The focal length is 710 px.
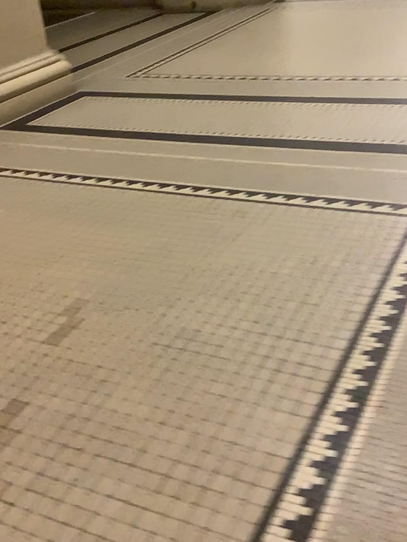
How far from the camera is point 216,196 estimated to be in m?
2.76

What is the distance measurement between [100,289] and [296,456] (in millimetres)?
929

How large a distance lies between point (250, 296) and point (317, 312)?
0.21m

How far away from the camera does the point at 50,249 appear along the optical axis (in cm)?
249

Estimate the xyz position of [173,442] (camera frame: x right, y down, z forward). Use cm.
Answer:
(-6, 37, 158)

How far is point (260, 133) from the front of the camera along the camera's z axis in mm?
3396

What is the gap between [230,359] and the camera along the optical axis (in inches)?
71.5

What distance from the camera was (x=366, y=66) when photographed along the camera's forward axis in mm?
4222

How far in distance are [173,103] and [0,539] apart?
9.95 feet

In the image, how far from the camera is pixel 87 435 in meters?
1.63

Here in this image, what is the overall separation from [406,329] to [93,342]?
830mm

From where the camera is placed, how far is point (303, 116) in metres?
3.56

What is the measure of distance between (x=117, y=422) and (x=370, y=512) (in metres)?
0.60

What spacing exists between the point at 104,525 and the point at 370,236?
132cm

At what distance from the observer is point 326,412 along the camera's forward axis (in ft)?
5.26

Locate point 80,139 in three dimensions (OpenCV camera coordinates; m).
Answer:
(-0.63, -0.67, 3.59)

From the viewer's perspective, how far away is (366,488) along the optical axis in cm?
141

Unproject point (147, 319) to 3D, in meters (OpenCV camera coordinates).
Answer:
(-0.16, 0.14, 2.02)
